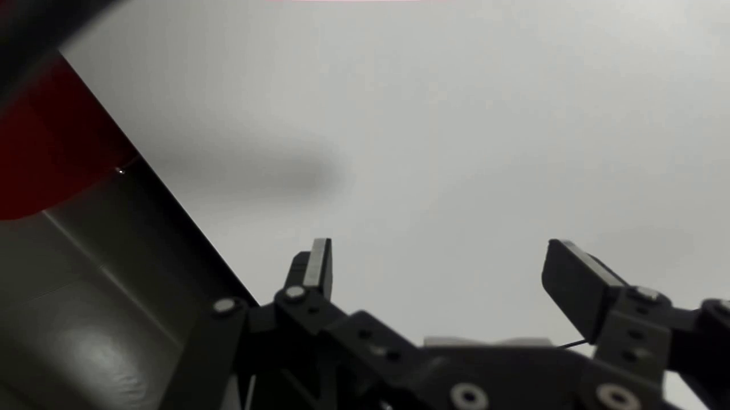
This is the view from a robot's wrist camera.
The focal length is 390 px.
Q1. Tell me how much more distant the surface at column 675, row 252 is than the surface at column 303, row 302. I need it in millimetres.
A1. 192

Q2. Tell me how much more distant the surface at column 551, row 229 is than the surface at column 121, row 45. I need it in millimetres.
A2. 53

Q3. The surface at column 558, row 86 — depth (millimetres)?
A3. 242

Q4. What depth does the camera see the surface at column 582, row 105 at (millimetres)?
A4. 248

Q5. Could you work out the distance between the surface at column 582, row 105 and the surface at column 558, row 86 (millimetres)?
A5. 22

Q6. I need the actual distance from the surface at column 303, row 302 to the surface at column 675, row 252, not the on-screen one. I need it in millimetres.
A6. 323

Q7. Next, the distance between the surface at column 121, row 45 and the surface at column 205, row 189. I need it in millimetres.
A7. 105

